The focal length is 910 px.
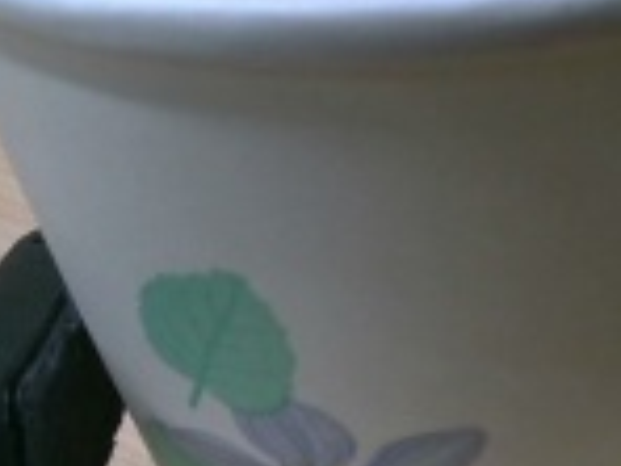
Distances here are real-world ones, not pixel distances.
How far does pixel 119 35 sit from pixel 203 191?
0.034 feet

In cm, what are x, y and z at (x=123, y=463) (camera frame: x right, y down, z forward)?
(-3.4, 4.2, 16.7)

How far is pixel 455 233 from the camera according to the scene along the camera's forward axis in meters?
0.05

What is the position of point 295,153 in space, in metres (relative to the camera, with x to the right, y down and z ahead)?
(-0.001, -0.004, 0.046)

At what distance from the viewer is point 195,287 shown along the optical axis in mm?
57

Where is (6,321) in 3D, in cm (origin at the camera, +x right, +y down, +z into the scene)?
(-2.6, 0.7, 7.8)

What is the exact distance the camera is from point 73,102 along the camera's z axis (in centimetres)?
4.9

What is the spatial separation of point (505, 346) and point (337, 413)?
0.041 ft

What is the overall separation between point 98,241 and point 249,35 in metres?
0.02

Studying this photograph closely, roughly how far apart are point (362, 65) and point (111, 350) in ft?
0.13

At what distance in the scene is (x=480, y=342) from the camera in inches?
2.21

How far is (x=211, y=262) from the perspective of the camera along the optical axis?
5.4 cm

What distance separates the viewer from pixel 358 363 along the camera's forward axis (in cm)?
5.8

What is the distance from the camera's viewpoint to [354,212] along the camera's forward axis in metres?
0.05

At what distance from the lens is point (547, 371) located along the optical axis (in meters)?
0.06

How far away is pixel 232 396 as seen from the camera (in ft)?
0.21
